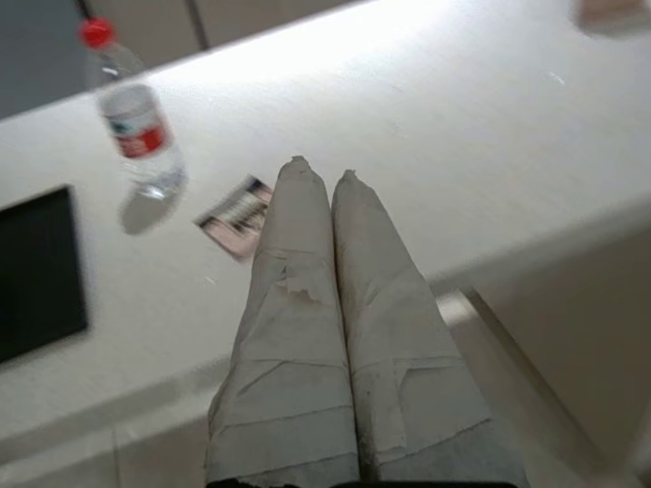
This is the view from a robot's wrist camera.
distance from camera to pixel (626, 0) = 79.8 centimetres.
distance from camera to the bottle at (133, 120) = 62.0 centimetres.
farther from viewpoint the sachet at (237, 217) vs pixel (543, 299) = Pixel (543, 299).
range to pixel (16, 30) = 175.8 centimetres.
